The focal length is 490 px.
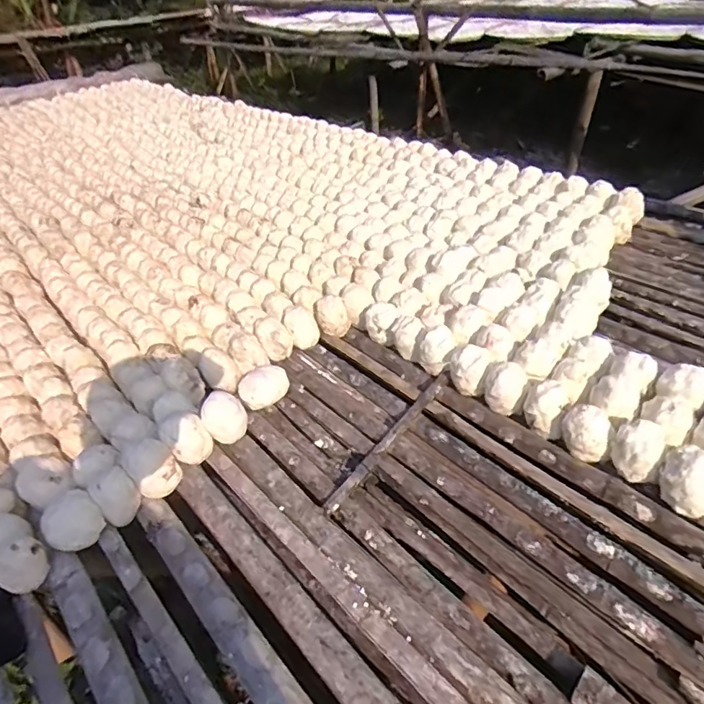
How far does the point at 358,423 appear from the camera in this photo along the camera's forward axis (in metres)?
0.974

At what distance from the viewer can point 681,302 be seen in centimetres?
120.1

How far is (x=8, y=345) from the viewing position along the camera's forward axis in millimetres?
1151

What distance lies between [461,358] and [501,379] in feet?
0.291

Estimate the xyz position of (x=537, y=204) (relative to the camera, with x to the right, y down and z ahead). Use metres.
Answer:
(0.564, -0.448, 1.502)

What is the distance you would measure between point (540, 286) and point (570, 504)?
52.4 cm

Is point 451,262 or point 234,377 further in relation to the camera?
point 451,262

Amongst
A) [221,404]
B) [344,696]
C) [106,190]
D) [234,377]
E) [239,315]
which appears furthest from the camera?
[106,190]

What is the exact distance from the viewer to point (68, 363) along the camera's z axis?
3.544 feet

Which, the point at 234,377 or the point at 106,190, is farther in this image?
the point at 106,190

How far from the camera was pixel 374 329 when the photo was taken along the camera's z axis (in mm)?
1144

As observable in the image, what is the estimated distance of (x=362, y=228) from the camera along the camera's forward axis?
1.461m

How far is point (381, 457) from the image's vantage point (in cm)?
89.9

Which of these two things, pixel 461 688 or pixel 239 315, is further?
pixel 239 315

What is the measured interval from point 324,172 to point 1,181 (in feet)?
4.616

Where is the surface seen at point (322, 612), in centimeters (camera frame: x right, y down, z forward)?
(-4.2, 36.3, 69.0)

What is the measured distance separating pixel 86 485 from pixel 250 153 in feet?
5.580

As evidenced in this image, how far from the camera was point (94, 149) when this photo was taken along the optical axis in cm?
238.0

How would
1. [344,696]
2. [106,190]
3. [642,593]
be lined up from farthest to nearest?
[106,190] > [642,593] > [344,696]

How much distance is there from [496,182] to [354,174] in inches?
20.78

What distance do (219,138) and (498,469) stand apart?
2201 millimetres

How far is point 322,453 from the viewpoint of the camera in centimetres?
94.4

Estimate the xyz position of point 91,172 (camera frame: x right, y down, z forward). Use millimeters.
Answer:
(-1112, -768, 2111)
